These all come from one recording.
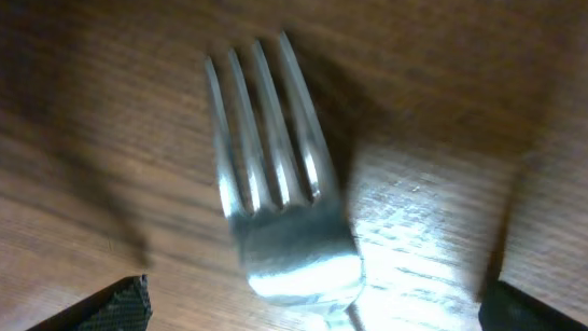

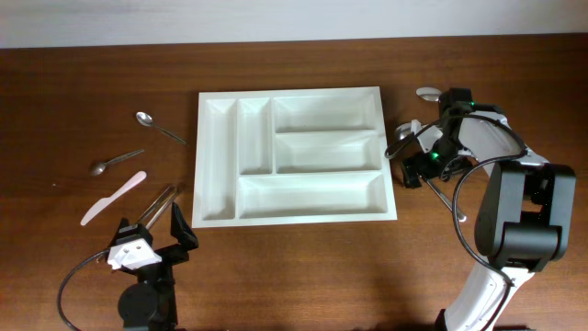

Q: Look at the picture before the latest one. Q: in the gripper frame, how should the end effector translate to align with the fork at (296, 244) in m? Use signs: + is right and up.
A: [-0.003, 0.018]
